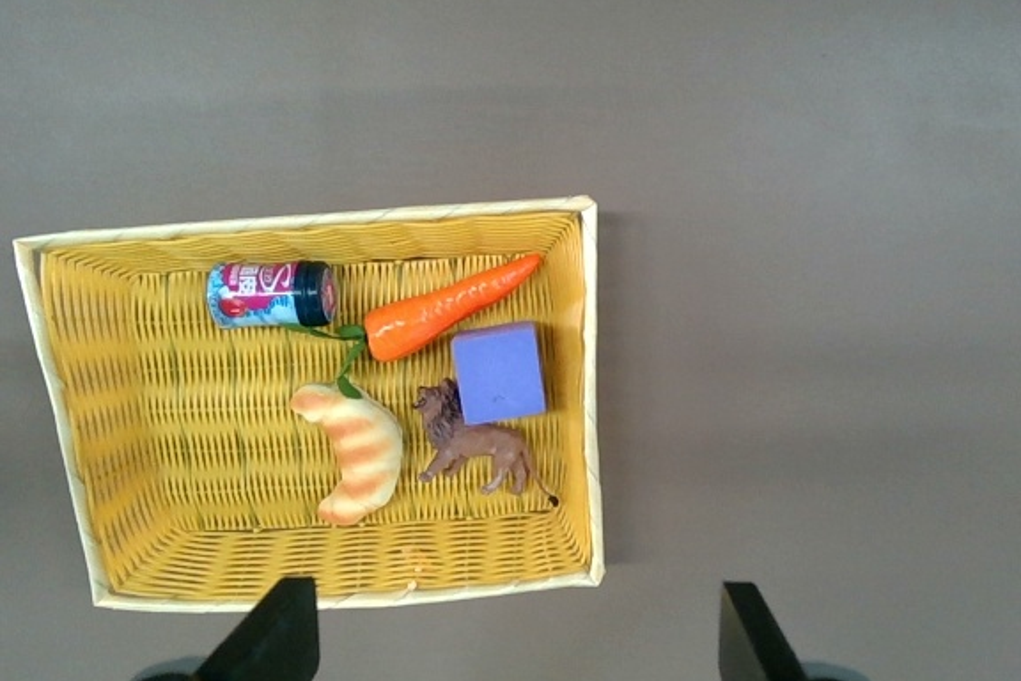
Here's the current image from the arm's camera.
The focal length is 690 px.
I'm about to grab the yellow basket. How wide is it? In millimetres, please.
It's about 385 millimetres across.
